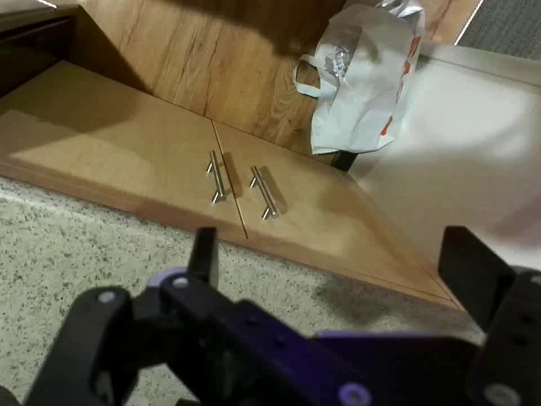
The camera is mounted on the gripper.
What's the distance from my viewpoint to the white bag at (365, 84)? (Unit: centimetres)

104.1

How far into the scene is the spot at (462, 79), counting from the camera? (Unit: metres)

0.989

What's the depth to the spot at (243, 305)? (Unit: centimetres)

9.8

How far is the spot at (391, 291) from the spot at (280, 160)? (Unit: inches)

22.9

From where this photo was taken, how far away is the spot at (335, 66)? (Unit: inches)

41.1

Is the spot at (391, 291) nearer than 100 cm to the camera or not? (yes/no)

Yes.

